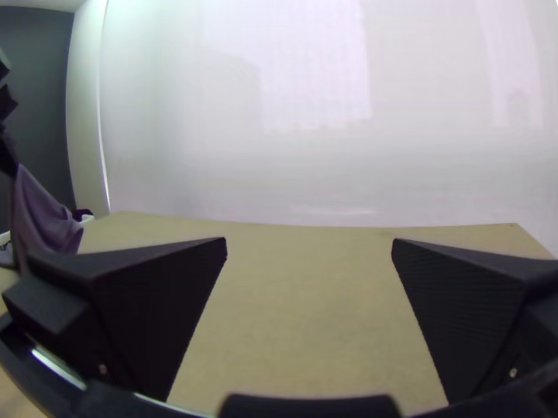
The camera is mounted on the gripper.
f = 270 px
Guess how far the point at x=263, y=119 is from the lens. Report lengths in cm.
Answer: Somewhere near 70.5 centimeters.
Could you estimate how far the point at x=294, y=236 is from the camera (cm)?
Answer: 55.7 centimeters.
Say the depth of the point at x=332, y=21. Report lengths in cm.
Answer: About 55.1 centimeters.
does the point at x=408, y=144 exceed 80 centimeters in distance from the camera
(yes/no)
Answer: No
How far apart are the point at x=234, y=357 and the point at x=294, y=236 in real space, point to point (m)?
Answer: approx 0.335 meters
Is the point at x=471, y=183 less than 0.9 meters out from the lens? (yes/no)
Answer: Yes
